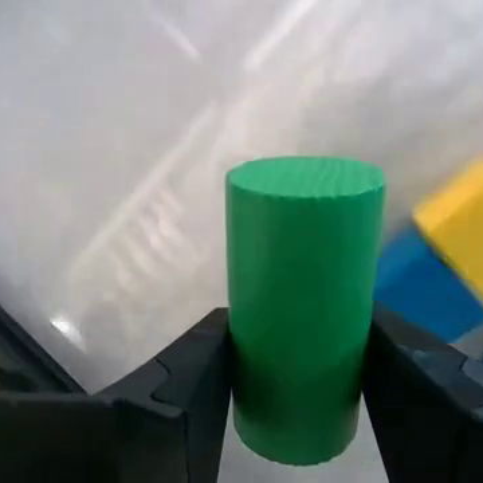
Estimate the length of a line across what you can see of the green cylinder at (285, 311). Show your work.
True span ≈ 2.7 cm
Edge pixels: (228, 311), (372, 311)
Apparent span = 372 - 228 = 144 px
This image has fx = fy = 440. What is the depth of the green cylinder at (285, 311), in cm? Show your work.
Depth = focal length · true span / apparent span = 440 · 2.7 / 144 = 8.2 cm
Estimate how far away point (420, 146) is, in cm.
14.7
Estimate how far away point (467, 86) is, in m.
0.14
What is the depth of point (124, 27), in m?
0.16
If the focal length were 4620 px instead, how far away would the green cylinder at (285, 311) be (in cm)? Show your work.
Depth = focal length · true span / apparent span = 4620 · 2.7 / 144 = 86.6 cm
